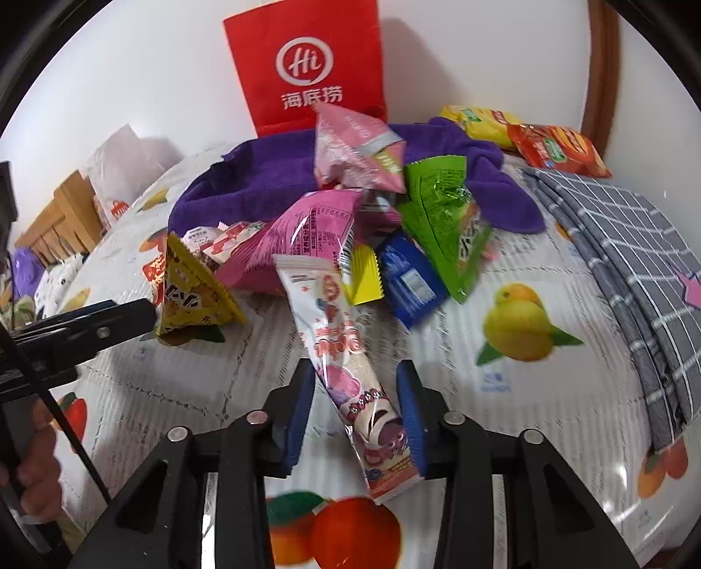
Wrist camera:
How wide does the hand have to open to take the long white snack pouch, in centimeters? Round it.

around 2 cm

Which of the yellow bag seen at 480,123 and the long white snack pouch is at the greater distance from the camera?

the yellow bag

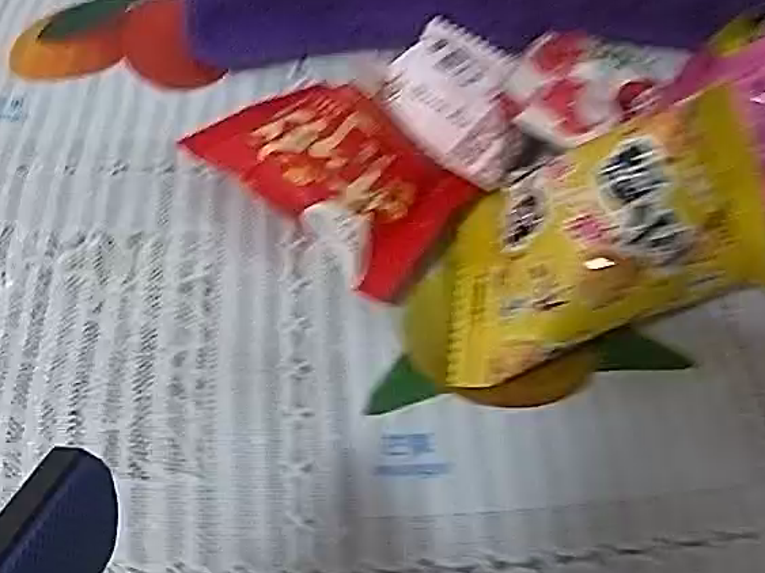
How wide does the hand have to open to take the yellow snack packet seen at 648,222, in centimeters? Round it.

around 5 cm

